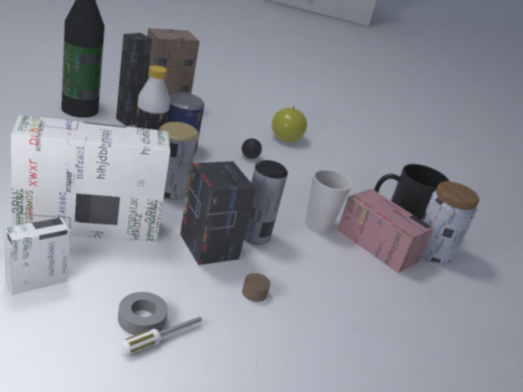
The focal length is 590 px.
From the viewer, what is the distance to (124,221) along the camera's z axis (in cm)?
88.6

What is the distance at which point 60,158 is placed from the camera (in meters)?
0.812

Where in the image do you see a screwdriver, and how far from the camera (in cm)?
(152, 337), 72.1 cm

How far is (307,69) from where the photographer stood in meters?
1.810

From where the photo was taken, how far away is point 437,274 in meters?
1.000

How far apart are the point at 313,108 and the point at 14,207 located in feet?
2.923

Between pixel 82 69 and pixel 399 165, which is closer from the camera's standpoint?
pixel 82 69

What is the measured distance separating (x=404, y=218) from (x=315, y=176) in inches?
6.50

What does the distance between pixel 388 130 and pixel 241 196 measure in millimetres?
779

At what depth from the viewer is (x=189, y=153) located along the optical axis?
98.6 cm

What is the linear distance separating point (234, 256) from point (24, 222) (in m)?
0.313

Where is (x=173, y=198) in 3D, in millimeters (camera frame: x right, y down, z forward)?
(-152, 4, 1021)

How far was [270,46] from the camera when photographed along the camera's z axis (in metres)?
1.936

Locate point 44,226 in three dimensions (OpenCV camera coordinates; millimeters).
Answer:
(-276, 39, 749)

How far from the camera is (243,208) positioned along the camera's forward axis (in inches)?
34.02

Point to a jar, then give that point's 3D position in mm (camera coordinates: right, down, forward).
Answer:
[449,220], at (312, 41, 979)

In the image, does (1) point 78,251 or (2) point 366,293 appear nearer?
(1) point 78,251

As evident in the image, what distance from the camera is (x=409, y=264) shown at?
0.995 metres

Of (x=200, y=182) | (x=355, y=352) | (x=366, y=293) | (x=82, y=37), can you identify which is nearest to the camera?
(x=355, y=352)
